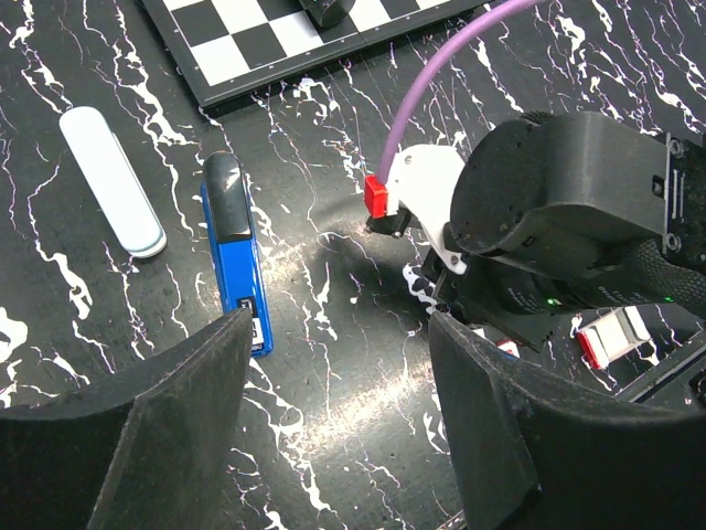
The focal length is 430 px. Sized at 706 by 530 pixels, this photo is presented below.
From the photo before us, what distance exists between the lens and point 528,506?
0.237 feet

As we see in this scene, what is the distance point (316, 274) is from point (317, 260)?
0.01m

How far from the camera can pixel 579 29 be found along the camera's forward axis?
0.48m

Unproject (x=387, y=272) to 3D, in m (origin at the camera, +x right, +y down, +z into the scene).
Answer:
(0.037, 0.003, 0.375)

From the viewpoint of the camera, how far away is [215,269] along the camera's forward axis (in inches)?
13.41

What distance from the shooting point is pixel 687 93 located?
501mm

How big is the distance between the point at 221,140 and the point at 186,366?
30.4 centimetres

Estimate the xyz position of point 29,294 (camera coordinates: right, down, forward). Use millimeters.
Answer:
(-227, 18, 307)

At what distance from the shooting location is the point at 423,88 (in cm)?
21.8

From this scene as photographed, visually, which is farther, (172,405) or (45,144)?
(45,144)

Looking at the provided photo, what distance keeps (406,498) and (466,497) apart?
0.27 metres

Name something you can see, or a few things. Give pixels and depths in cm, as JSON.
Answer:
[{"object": "table", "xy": [342, 431], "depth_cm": 34.3}, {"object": "checkerboard", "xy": [243, 55], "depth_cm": 35.6}, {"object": "stapler", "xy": [235, 269], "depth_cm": 30.1}]

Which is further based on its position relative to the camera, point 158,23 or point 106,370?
point 158,23

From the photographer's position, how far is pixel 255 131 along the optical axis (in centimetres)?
36.8

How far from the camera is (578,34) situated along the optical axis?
477 millimetres

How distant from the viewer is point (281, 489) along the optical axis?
325 mm

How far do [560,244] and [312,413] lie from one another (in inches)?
9.43

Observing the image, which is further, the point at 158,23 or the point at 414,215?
the point at 158,23
